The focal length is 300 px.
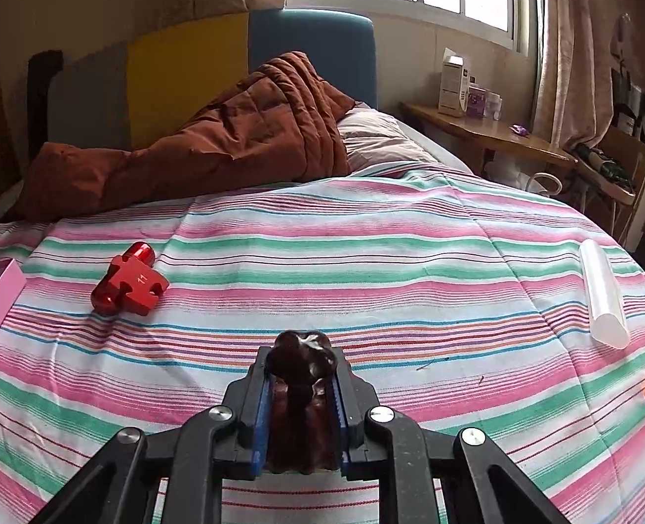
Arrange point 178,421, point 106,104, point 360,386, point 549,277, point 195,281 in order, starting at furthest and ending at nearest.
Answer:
point 106,104 > point 549,277 > point 195,281 > point 178,421 > point 360,386

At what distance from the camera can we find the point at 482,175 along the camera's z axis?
2.715 feet

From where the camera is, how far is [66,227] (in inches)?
10.82

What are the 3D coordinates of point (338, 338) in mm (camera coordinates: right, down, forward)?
(10, 48, 187)

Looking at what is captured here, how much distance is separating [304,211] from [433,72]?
44.72 inches

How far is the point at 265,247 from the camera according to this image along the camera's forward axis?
0.26 meters

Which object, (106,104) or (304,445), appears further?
(106,104)

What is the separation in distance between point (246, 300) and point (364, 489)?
0.15 meters

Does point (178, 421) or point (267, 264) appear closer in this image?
point (178, 421)

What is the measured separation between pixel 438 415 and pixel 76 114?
3.790ft

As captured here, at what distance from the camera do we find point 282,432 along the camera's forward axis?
9.4 centimetres

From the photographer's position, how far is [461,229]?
303mm

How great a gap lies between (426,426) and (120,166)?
41.0 cm

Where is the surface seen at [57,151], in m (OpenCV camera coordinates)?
(-0.345, -0.154, 0.267)

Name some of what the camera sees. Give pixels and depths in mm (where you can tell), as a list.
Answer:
- clear tube [605,293]
- brown quilt [212,147]: 335 mm
- dark brown figurine [301,399]: 95 mm
- wooden side table [489,135]: 690 mm

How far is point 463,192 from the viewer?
1.232 ft

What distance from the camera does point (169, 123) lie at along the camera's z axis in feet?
2.42

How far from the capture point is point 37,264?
0.21 meters
